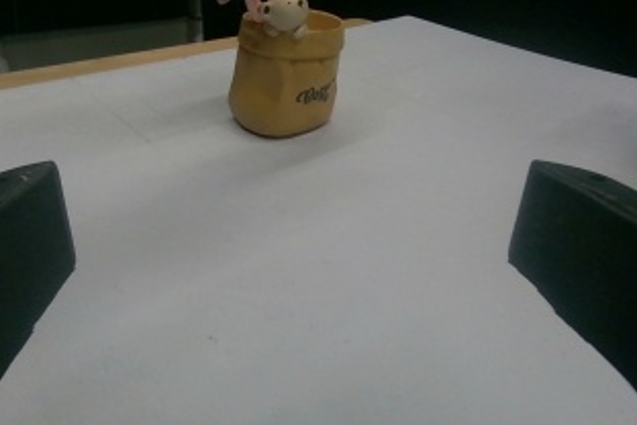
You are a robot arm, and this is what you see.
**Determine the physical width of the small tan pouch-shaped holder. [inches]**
3.0 inches

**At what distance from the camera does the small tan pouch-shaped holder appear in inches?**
12.1 inches

